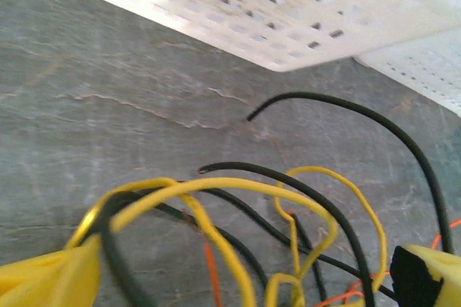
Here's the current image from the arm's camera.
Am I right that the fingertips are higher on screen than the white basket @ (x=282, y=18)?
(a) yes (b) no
b
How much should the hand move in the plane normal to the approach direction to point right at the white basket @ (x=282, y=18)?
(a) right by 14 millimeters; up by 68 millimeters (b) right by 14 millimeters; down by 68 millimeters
a
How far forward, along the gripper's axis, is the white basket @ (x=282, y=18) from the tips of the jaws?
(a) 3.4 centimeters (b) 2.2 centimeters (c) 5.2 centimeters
c
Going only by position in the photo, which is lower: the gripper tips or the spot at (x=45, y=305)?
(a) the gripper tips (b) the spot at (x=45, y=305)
b
